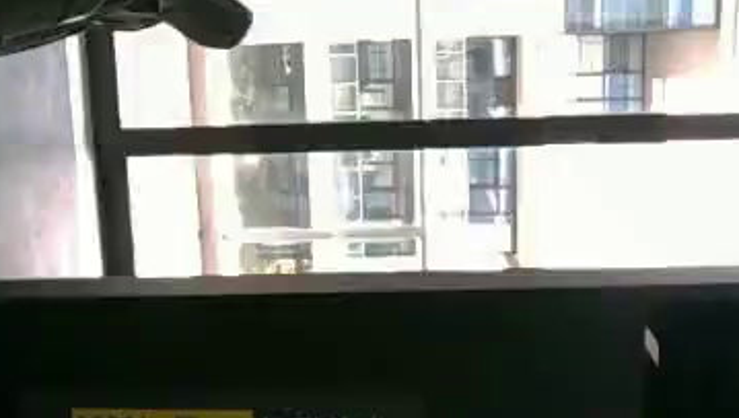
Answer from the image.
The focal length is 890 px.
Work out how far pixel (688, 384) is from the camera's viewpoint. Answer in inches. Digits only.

16.0

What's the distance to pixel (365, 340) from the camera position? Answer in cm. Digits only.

41.8

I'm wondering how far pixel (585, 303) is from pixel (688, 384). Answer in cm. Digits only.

6.1

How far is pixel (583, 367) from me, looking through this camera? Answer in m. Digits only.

0.409

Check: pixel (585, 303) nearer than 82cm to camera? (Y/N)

Y

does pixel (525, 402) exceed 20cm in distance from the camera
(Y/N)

Y

